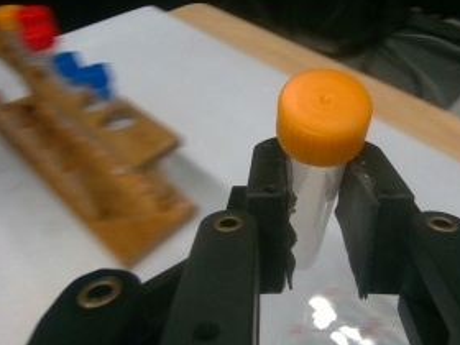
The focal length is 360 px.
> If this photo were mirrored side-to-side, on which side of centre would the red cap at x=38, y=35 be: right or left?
Right
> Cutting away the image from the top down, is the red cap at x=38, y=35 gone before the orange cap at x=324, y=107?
Yes
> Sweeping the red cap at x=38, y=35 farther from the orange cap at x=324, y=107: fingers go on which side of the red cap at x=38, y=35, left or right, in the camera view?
Right
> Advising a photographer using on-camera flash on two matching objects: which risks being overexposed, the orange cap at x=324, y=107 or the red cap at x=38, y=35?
The orange cap
